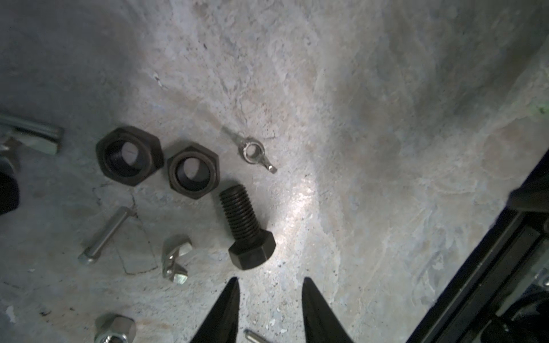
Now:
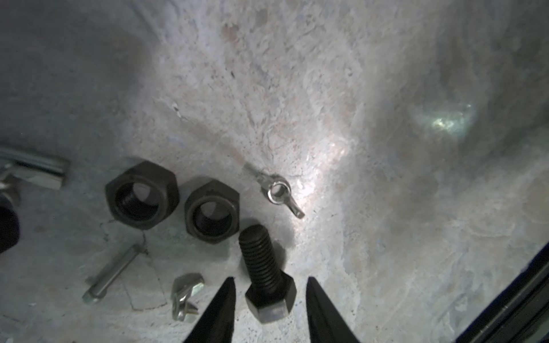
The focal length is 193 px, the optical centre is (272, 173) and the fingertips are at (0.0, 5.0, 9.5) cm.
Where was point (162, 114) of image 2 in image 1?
[145, 84]
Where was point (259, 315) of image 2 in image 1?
[241, 263]
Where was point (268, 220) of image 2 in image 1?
[247, 181]
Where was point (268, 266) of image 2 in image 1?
[247, 217]
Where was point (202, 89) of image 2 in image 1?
[178, 60]
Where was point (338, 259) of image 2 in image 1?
[316, 219]
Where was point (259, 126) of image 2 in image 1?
[232, 92]
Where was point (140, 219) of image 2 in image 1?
[127, 176]
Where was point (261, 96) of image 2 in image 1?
[231, 65]
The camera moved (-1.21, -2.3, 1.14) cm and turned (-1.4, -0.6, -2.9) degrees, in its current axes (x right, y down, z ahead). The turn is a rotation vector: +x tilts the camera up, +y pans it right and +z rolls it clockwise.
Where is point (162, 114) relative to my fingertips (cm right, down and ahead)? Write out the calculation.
In image 1: (145, 84)
Lens distortion: small
Corrected for the turn = (145, 84) rotated by (1.4, 0.6, 2.9) degrees = (151, 73)
Shift in y = 73 - 114 = -41 px
Pixels from centre = 73 - 173 = -100 px
Depth = (focal length * move down - pixels from centre * move ahead) / shift = (193 * (-2.3) - (-100) * 1.14) / (-41) = (-443.9 - (-114)) / (-41) = -329.9 / (-41) = 8.0 cm
Right of the camera ~ -4.6 cm
Down from the camera ~ -2.3 cm
Offset = (right, down, depth) - fingertips = (-4.6, -2.3, 8.0) - (0.0, 5.0, 9.5) = (-4.6, -7.3, -1.5) cm
Between the fingers? no
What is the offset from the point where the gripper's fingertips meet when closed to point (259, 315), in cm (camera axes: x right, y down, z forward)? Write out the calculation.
In image 1: (241, 263)
Lens distortion: small
Corrected for the turn = (241, 263) rotated by (1.4, 0.6, 2.9) degrees = (239, 256)
Shift in y = 256 - 315 = -59 px
Pixels from centre = 256 - 173 = 83 px
Depth = (focal length * move down - pixels from centre * move ahead) / shift = (193 * (-2.3) - 83 * 1.14) / (-59) = (-443.9 - 94.62) / (-59) = -538.52 / (-59) = 9.1 cm
Right of the camera ~ -0.6 cm
Down from the camera ~ 6.4 cm
Offset = (right, down, depth) - fingertips = (-0.6, 6.4, 9.1) - (0.0, 5.0, 9.5) = (-0.6, 1.4, -0.4) cm
Between the fingers? maybe
